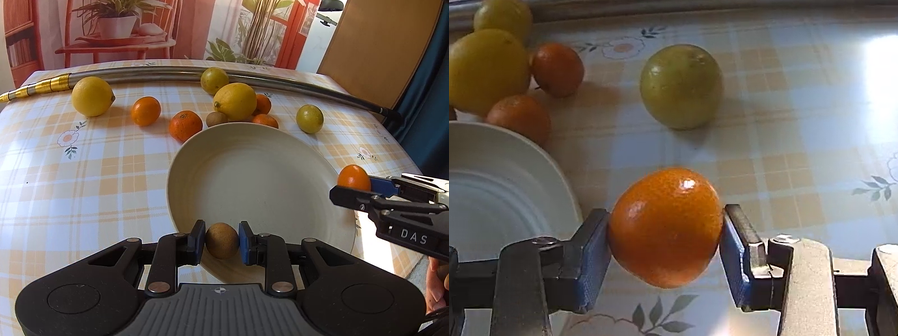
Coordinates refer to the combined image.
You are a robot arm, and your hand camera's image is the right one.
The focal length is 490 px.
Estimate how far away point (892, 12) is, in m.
0.357
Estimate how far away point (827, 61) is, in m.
0.316
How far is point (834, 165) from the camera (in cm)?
24.4
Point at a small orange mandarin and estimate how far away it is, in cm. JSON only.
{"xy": [666, 225], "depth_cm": 12.5}
